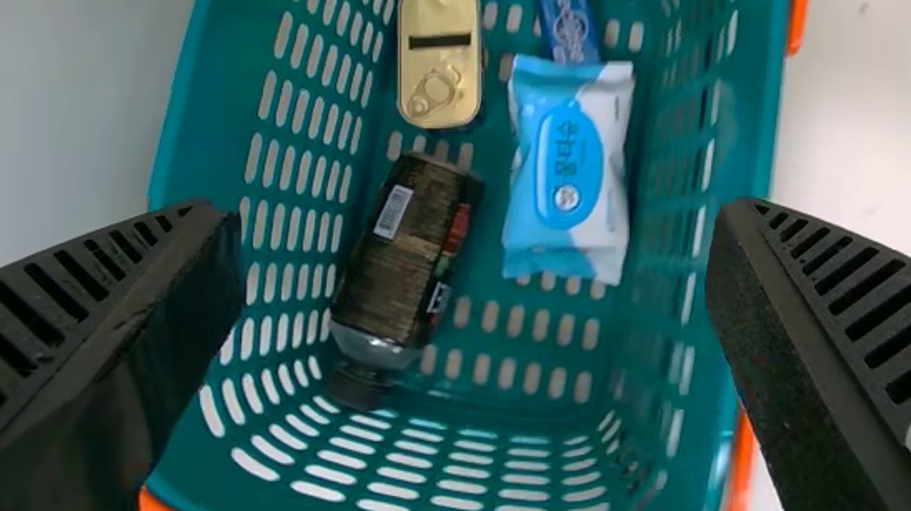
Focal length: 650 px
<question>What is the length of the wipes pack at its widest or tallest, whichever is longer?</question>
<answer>Maybe 143 mm.</answer>
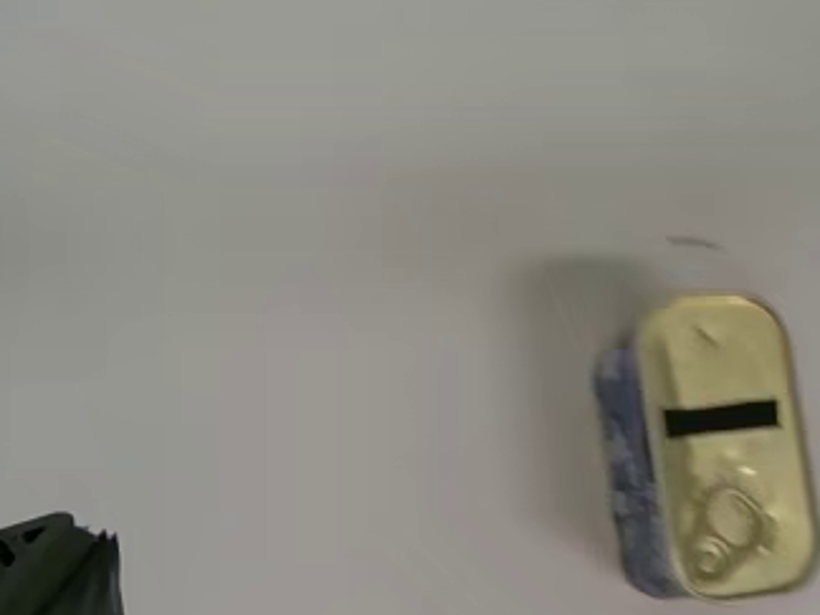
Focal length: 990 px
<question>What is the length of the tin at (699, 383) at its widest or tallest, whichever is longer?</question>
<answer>Maybe 95 mm.</answer>
